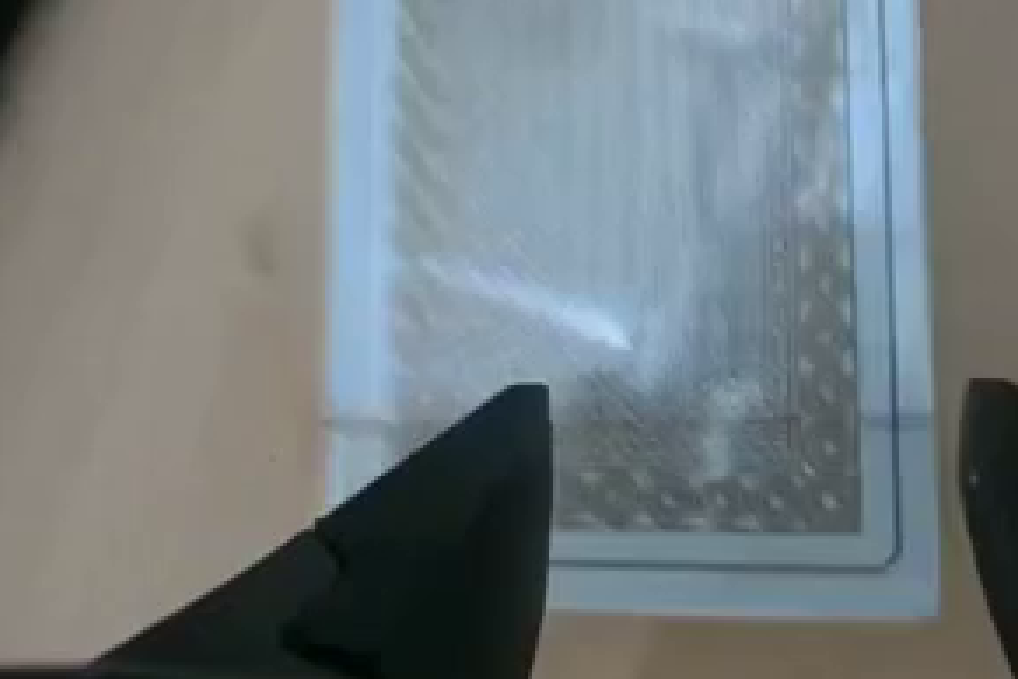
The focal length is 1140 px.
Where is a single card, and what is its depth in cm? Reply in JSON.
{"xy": [627, 180], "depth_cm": 13.3}
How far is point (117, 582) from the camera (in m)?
0.145
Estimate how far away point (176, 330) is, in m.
0.147
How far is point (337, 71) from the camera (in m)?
0.146
